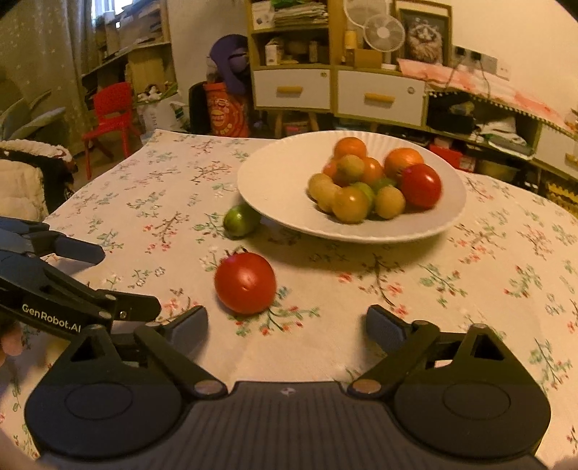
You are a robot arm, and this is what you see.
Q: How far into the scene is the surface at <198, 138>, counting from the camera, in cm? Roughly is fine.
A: 43 cm.
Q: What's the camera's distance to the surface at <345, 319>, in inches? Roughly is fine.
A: 6 in or so.
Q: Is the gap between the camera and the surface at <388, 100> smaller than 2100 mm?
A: yes
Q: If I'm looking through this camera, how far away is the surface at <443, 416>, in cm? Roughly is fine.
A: 4 cm.
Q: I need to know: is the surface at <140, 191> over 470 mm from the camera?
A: no
